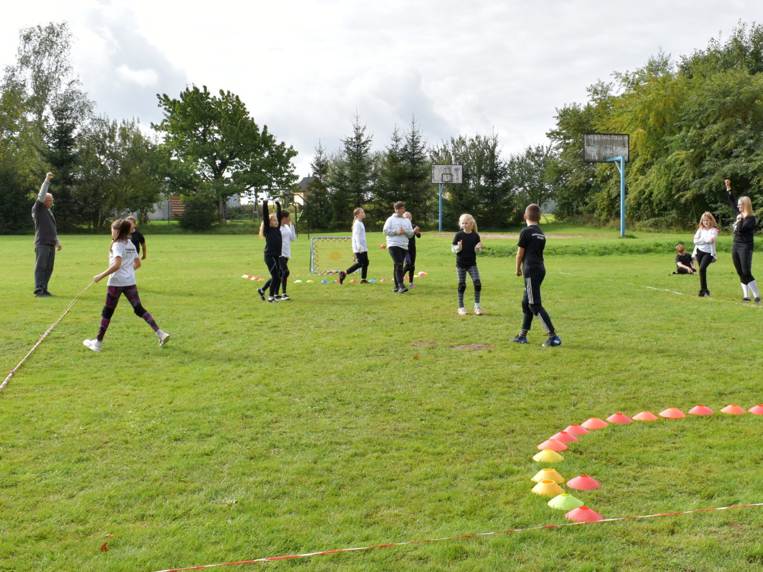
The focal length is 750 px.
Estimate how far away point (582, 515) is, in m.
4.352
